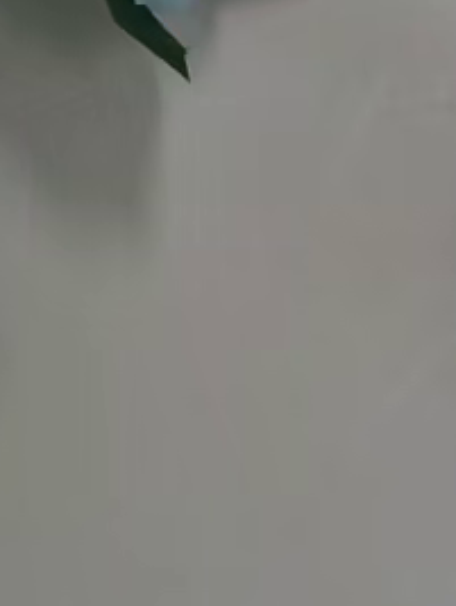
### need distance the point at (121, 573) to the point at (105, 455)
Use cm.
3.2

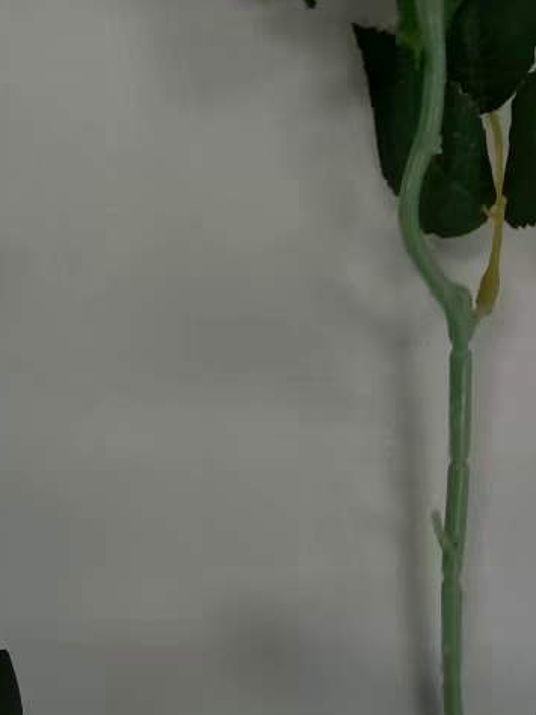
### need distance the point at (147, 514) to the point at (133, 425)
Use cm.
2.9

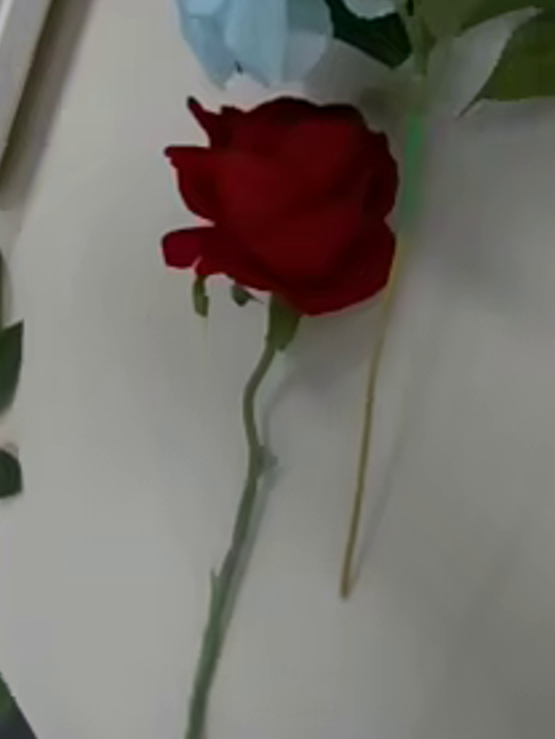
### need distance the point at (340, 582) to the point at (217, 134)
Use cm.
17.1

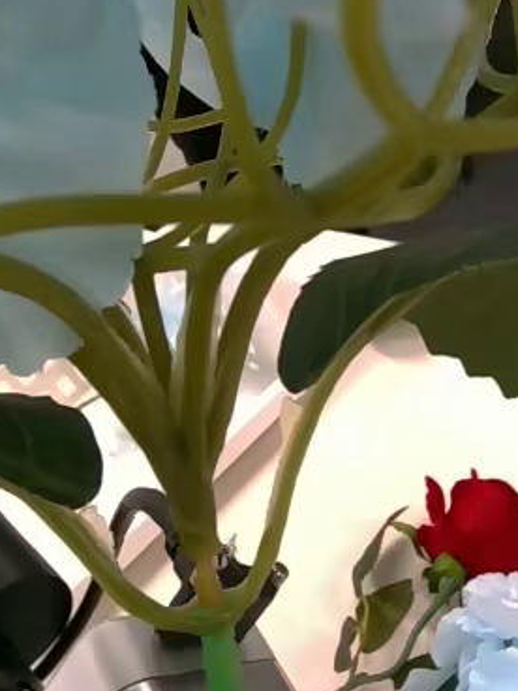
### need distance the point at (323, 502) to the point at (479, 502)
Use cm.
16.0

